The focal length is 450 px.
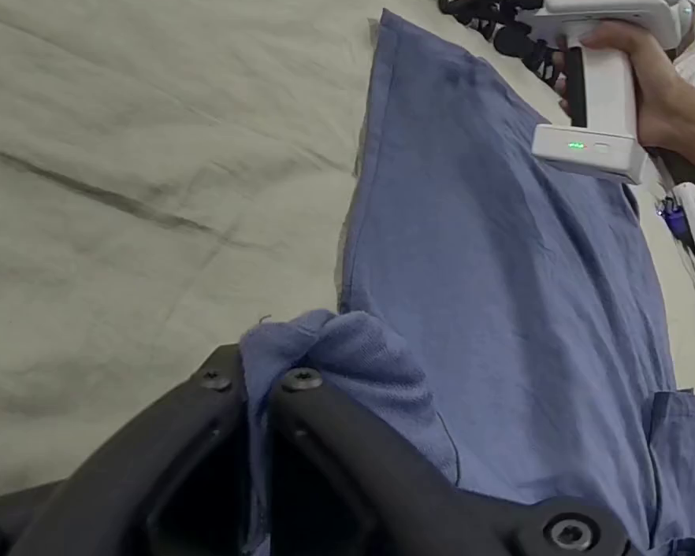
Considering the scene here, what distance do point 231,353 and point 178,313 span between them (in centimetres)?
7.1

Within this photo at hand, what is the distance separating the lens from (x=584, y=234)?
0.424 meters

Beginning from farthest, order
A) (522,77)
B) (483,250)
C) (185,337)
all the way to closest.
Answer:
(522,77) > (483,250) > (185,337)

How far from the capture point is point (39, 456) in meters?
0.117

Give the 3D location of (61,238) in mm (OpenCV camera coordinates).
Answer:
(-109, -10, 148)

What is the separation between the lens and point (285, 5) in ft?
1.056

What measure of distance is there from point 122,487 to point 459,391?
198 mm

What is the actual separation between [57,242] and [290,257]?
106 millimetres

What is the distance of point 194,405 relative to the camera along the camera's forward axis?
0.086 m

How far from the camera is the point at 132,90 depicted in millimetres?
196

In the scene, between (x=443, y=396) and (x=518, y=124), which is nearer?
(x=443, y=396)

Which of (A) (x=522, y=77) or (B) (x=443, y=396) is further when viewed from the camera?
(A) (x=522, y=77)

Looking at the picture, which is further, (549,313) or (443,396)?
(549,313)

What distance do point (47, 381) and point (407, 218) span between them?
21.2cm

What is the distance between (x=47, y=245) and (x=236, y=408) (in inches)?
4.38

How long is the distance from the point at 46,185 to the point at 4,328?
0.210 feet

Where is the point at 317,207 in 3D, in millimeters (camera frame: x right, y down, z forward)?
(-16, -38, 238)

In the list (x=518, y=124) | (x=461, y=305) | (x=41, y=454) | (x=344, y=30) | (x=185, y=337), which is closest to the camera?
(x=41, y=454)

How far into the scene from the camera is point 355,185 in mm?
264

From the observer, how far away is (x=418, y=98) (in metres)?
0.356

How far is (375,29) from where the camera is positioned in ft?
1.302

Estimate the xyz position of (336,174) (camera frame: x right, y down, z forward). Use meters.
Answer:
(-0.006, -0.061, 0.258)

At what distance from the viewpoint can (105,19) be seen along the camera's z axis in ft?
0.666
